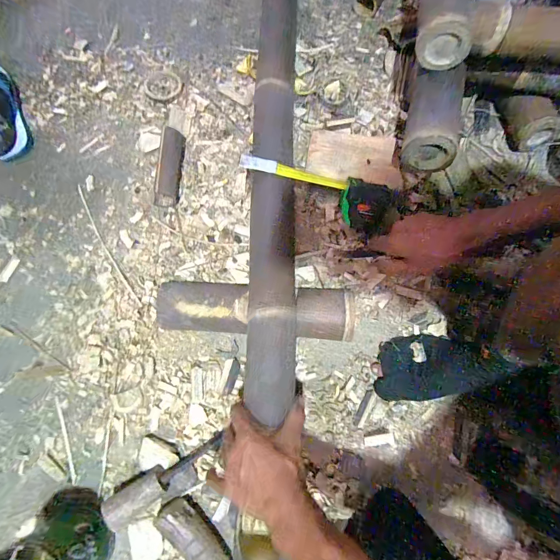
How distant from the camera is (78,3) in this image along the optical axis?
746mm

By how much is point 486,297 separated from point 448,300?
56 mm

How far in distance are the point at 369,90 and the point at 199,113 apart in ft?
1.12

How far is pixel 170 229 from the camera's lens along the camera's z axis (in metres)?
0.61

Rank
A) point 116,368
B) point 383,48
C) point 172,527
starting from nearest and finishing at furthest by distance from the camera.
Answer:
point 172,527, point 116,368, point 383,48

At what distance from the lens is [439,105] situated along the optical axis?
0.66m

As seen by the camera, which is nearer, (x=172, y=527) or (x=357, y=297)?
(x=172, y=527)

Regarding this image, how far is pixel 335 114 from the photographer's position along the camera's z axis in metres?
0.67

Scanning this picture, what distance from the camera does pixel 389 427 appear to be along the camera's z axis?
1.743 feet

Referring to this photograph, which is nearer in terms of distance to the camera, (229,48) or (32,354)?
(32,354)

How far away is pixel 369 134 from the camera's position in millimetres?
653

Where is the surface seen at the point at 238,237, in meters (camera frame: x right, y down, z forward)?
(-0.073, -0.075, 0.605)

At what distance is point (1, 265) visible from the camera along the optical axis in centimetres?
59.0

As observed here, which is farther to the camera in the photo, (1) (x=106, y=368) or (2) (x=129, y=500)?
(1) (x=106, y=368)

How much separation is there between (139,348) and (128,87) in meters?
0.52

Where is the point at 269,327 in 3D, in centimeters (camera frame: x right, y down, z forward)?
(-1.4, 6.6, 47.5)

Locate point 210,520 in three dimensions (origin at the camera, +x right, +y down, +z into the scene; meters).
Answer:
(-0.101, 0.348, 0.494)

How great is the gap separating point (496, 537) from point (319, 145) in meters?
0.67

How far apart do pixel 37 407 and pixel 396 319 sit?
0.59 meters

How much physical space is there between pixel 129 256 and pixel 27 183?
9.92 inches

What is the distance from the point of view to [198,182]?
2.083 feet

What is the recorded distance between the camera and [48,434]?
0.52 meters

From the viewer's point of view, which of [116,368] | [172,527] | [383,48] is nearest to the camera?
[172,527]
